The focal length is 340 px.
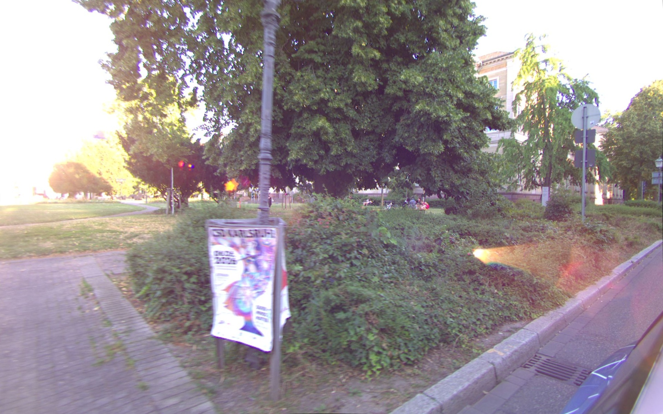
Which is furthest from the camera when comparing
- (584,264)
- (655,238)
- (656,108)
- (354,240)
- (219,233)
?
(656,108)

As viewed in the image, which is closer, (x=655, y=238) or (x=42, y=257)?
(x=42, y=257)

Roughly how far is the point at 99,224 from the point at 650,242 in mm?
18519

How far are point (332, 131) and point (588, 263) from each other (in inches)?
259

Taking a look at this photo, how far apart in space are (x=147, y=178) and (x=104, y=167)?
70130 millimetres

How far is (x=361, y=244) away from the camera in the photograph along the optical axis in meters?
4.62

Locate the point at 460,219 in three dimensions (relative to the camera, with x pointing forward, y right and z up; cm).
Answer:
(764, 298, -35)

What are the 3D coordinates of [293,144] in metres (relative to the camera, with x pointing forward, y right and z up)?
(9.70, -0.96, 1.59)

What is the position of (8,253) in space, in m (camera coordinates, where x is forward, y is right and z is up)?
(7.05, -6.55, -1.00)

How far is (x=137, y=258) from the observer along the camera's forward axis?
4.43 meters

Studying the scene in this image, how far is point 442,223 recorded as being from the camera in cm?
782

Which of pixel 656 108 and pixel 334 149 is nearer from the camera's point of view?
pixel 334 149

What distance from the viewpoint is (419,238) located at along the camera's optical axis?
6215 millimetres

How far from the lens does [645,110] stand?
3584 centimetres

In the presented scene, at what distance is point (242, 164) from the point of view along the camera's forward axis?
1014cm

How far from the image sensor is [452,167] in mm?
9850

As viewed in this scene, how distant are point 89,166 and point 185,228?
8541 centimetres

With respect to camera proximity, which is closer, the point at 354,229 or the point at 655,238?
the point at 354,229

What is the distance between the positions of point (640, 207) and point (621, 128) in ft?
76.0

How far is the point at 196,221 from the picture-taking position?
5.10 m

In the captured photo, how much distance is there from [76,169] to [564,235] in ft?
293

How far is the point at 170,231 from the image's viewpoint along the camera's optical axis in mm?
4697

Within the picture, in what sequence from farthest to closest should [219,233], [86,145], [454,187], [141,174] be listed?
1. [86,145]
2. [141,174]
3. [454,187]
4. [219,233]
